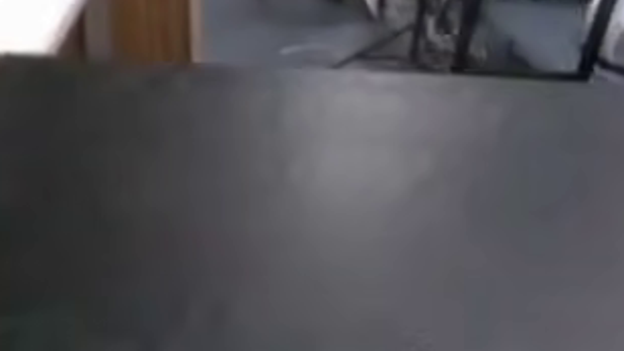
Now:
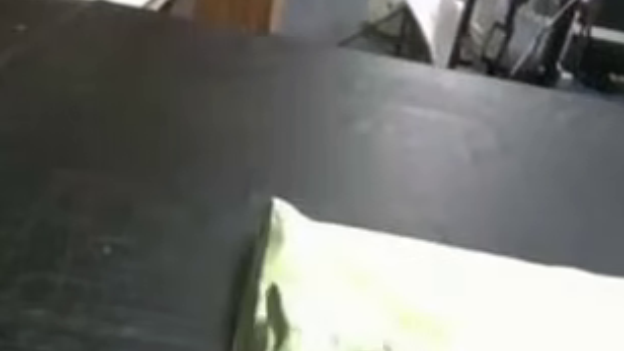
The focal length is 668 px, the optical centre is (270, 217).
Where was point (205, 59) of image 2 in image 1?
[126, 113]
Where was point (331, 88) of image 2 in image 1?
[259, 124]
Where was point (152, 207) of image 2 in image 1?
[95, 336]
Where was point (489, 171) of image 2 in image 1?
[426, 202]
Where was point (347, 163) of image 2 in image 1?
[285, 225]
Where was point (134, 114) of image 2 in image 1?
[62, 209]
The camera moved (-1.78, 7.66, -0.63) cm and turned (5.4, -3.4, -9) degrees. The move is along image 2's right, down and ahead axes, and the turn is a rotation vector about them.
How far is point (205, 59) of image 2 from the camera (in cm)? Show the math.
Same point in image 1: (126, 113)
Lens distortion: small
With the camera's turn undone = (126, 113) rotated by (-5.4, 3.4, 9) degrees = (181, 160)
Disparity in y = 160 - 59 = 101 px
Pixels from centre = 160 - 217 = -57 px
Depth = (focal length · move down - pixels from centre · move ahead) / disparity = (668 · 7.66 - (-57) · (-0.63)) / 101 = (5116.88 - 35.91) / 101 = 5080.97 / 101 = 50.3 cm
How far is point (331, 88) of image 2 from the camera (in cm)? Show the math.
Same point in image 1: (259, 124)
Lens distortion: small
With the camera's turn undone = (259, 124) rotated by (-5.4, 3.4, 9) degrees = (308, 190)
Disparity in y = 190 - 88 = 102 px
Pixels from centre = 190 - 217 = -27 px
Depth = (focal length · move down - pixels from centre · move ahead) / disparity = (668 · 7.66 - (-27) · (-0.63)) / 102 = (5116.88 - 17.01) / 102 = 5099.87 / 102 = 50.0 cm
